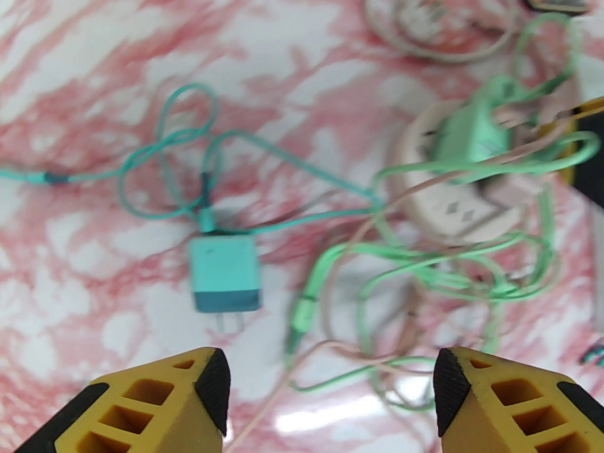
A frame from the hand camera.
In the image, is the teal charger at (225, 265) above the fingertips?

yes

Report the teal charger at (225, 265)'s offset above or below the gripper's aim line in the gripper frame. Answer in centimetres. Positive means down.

4.6

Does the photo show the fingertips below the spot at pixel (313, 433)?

no

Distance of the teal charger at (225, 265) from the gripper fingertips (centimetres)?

11.9

